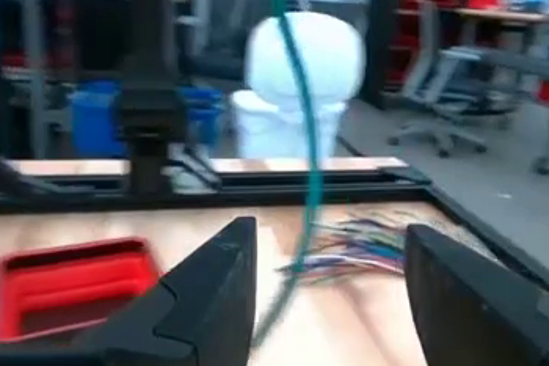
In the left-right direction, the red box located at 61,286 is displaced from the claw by 191 mm to the left.
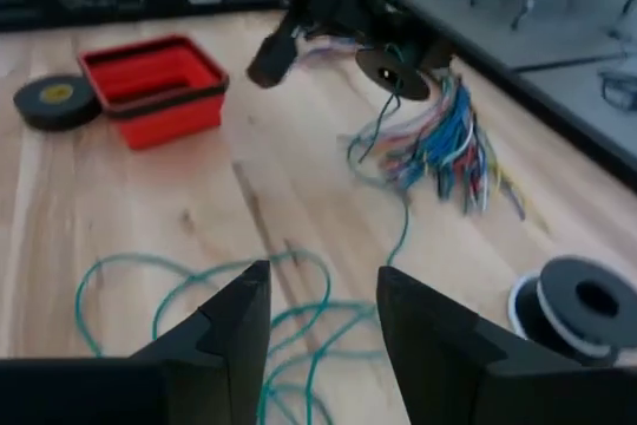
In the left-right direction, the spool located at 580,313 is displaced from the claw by 169 mm to the right.
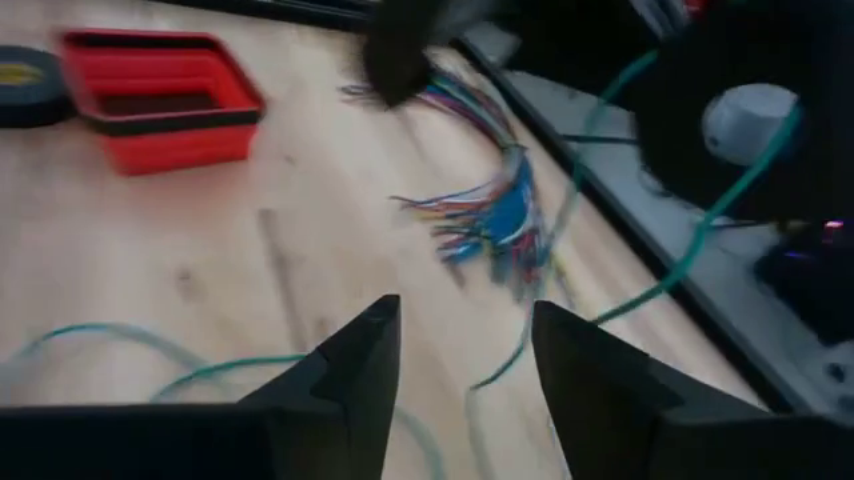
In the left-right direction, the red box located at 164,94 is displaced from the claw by 236 mm to the left.
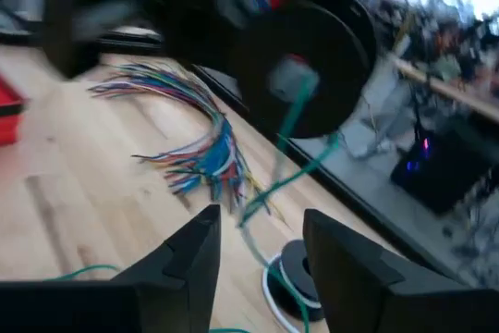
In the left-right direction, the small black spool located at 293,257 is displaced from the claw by 42 mm to the right.
